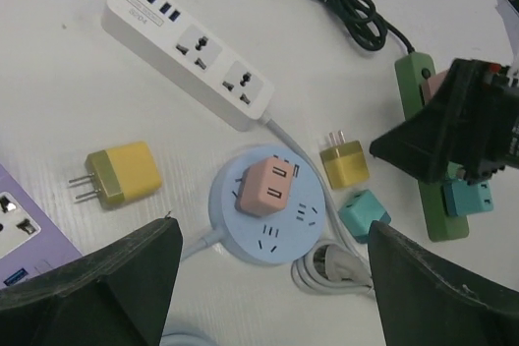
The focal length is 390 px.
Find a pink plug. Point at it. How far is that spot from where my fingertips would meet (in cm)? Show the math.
Where the fingertips would meet: pixel (273, 225), depth ≈ 15.0 cm
Pink plug: pixel (264, 192), depth ≈ 29.0 cm
Ahead = object depth - fingertip depth = 29.0 - 15.0 = 14.0 cm
Right of the fingertips ≈ -1.1 cm
Down from the fingertips ≈ -1.0 cm
Total distance = sqrt(ahead^2 + right^2 + down^2) = sqrt(14.0^2 + (-1.1)^2 + (-1.0)^2) = 14.1 cm
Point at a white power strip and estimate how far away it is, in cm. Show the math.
Position in the image: (144, 18)
Opposite edges: (169, 77), (206, 29)
Size in pixels = sqrt((206 - 169)^2 + (77 - 29)^2) = 61 px
True size ≈ 5.4 cm
Distance = focal length * true size / size in pixels = 390 * 5.4 / 61 = 34.5 cm
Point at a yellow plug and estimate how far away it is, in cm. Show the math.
Position in the image: (125, 175)
Opposite edges: (105, 150), (122, 203)
Size in pixels = sqrt((122 - 105)^2 + (203 - 150)^2) = 56 px
True size ≈ 4.1 cm
Distance = focal length * true size / size in pixels = 390 * 4.1 / 56 = 28.6 cm
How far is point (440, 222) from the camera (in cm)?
46.8
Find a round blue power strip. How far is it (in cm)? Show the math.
Position in the image: (275, 239)
Opposite edges: (239, 157), (296, 258)
Size in pixels = sqrt((296 - 239)^2 + (258 - 157)^2) = 116 px
True size ≈ 10.3 cm
Distance = focal length * true size / size in pixels = 390 * 10.3 / 116 = 34.6 cm
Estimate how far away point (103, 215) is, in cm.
29.7
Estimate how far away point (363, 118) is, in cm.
46.6
